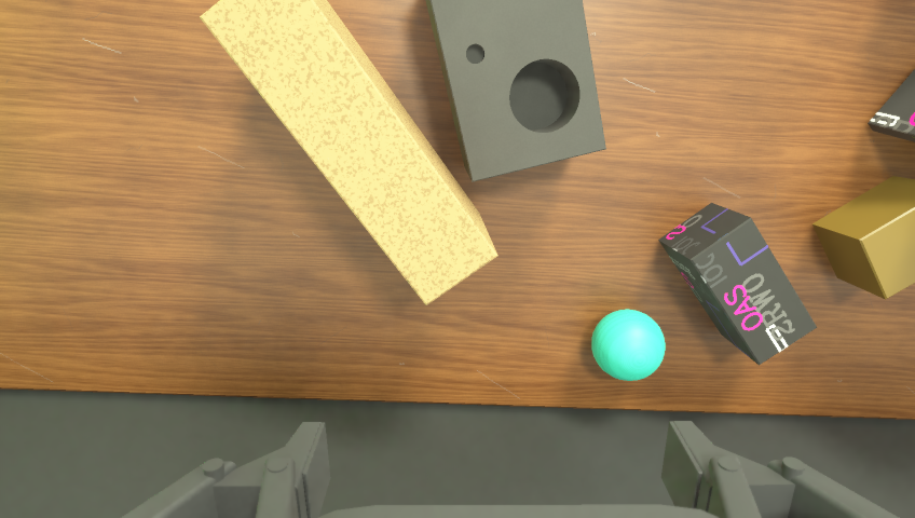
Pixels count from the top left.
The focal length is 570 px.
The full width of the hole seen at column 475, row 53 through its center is 0.3 inches.
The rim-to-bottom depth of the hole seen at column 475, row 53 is 0.2 inches.
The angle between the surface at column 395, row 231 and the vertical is 90 deg.
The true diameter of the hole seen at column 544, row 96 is 1.2 inches.
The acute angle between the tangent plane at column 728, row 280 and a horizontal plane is 0 deg.
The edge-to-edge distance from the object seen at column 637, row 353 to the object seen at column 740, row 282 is 1.2 inches.
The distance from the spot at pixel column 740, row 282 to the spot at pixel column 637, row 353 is 2.5 inches.
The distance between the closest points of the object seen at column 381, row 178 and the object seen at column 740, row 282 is 4.1 inches.
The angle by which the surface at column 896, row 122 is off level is 71 deg.
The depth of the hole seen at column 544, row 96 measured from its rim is 1.0 inches.
